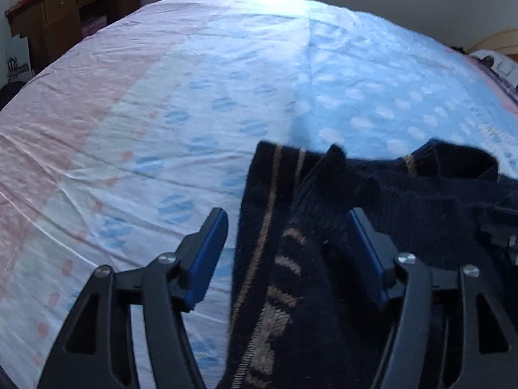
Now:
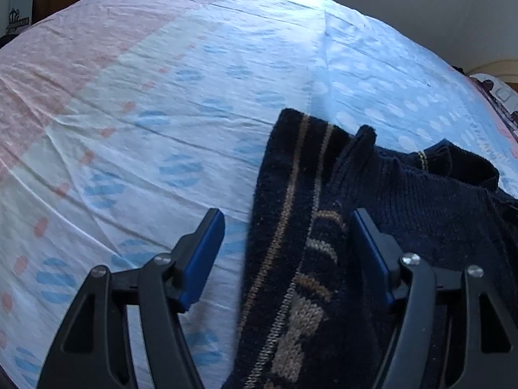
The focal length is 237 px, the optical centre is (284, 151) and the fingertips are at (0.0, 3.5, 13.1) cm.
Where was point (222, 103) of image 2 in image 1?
[209, 140]
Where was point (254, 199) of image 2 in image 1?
[238, 228]
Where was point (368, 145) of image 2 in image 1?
[335, 165]
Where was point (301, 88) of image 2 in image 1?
[283, 110]
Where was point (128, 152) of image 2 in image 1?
[131, 198]
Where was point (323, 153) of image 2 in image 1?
[297, 178]
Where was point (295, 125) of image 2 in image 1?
[270, 156]
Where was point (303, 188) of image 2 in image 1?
[279, 214]
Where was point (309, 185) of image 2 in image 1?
[284, 211]
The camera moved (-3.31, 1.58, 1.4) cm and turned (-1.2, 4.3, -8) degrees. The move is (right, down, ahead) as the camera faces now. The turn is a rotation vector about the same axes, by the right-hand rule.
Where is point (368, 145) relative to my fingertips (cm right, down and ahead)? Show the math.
Match in image 1: (335, 165)
Lens distortion: small
Without the rotation = (335, 165) rotated by (1.2, -4.3, 8) degrees = (315, 166)
Parallax in x = 315 - 368 = -53 px
Pixels from centre = 315 - 284 = 31 px
Depth = (focal length * move right - pixels from centre * move ahead) / parallax = (237 * (-3.31) - 31 * 1.4) / (-53) = (-784.47 - 43.4) / (-53) = -827.87 / (-53) = 15.6 cm
Right of the camera: about 5.8 cm
Down from the camera: about -0.4 cm
Offset = (right, down, depth) - fingertips = (5.8, -0.4, 15.6) - (0.0, 3.5, 13.1) = (5.8, -3.9, 2.5) cm
Between the fingers? no
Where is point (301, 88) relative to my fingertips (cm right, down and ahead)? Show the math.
Match in image 1: (283, 110)
Lens distortion: small
Without the rotation = (283, 110) rotated by (1.2, -4.3, 8) degrees = (271, 104)
Parallax in x = 271 - 301 = -30 px
Pixels from centre = 271 - 284 = -13 px
Depth = (focal length * move right - pixels from centre * move ahead) / parallax = (237 * (-3.31) - (-13) * 1.4) / (-30) = (-784.47 - (-18.2)) / (-30) = -766.27 / (-30) = 25.5 cm
Right of the camera: about 1.9 cm
Down from the camera: about -7.0 cm
Offset = (right, down, depth) - fingertips = (1.9, -7.0, 25.5) - (0.0, 3.5, 13.1) = (1.9, -10.5, 12.4) cm
Between the fingers? no
